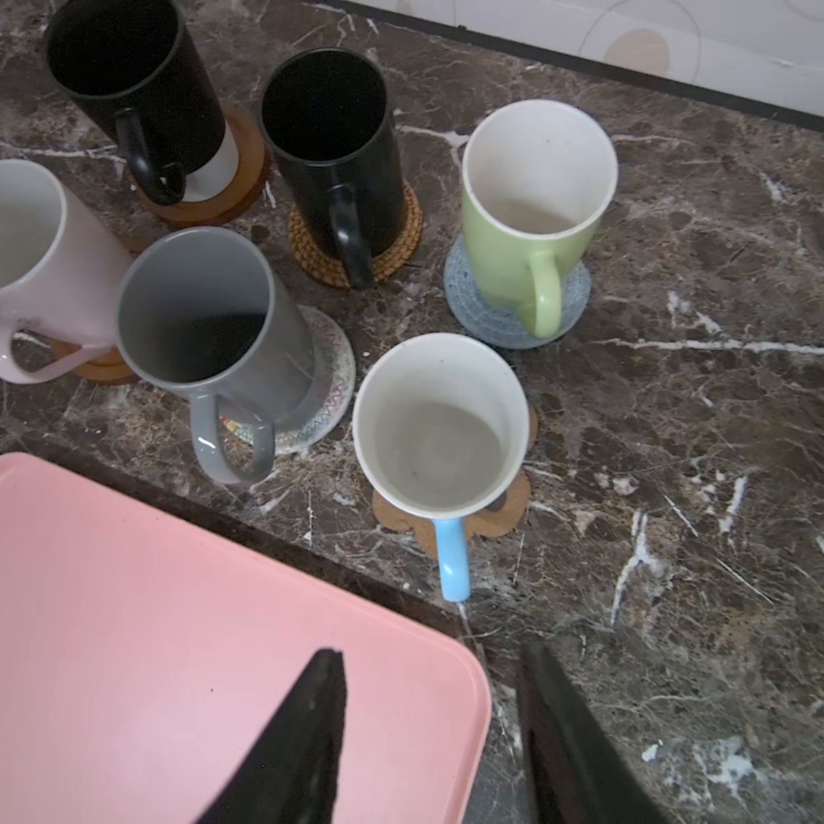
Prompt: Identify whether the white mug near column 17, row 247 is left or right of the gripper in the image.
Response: left

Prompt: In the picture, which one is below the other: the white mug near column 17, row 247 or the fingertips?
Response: the fingertips

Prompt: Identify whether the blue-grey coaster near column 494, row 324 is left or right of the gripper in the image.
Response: right

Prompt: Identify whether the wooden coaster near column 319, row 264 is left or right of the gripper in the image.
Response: left

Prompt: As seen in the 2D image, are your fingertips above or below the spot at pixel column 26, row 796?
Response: above

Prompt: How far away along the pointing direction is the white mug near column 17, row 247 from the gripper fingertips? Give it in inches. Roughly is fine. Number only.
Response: 10

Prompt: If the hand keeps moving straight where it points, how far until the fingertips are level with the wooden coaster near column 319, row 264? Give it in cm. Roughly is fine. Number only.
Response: 31

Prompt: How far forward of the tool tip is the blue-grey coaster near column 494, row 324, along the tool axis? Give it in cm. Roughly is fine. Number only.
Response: 27

